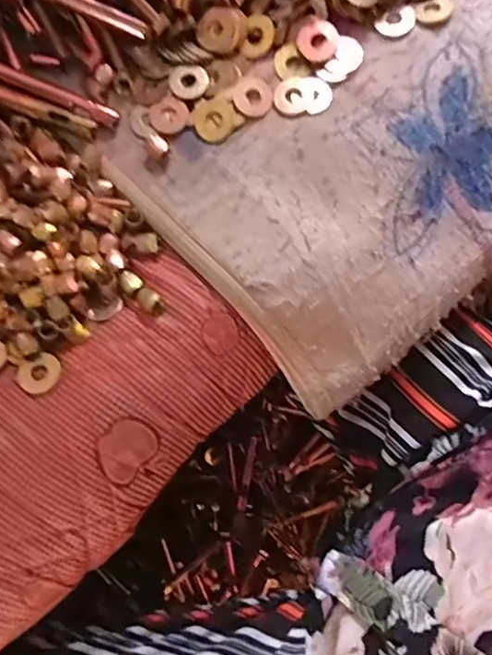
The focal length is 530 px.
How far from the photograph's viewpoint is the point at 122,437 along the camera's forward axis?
297 millimetres

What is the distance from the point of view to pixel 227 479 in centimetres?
59.6

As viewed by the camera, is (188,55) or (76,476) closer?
(76,476)

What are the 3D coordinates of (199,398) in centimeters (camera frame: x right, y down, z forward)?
(-2.8, 4.3, 31.9)

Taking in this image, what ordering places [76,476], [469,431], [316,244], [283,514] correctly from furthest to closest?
[283,514] > [469,431] > [316,244] > [76,476]

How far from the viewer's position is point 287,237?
0.324 m

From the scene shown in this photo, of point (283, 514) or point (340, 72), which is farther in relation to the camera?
point (283, 514)

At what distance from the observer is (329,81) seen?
354mm

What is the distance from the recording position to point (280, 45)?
0.360 metres

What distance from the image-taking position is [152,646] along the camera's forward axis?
0.347 metres

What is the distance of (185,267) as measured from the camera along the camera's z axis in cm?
32.5

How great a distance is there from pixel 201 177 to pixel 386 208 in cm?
11.5

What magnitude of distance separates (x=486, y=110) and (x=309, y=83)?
11.2cm

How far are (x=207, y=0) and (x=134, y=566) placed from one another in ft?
2.127

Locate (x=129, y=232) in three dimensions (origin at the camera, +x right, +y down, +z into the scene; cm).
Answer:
(-7.2, -5.7, 33.2)

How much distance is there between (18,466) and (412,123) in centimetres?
31.0

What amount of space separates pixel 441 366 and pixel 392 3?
23.6cm

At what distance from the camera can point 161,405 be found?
0.306 metres

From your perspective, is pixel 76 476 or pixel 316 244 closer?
pixel 76 476

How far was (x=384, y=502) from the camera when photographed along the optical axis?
0.380 metres

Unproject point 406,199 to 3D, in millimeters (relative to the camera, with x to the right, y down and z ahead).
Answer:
(98, -77, 344)

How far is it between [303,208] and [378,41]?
12.0 cm

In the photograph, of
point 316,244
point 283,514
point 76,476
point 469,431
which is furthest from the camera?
point 283,514
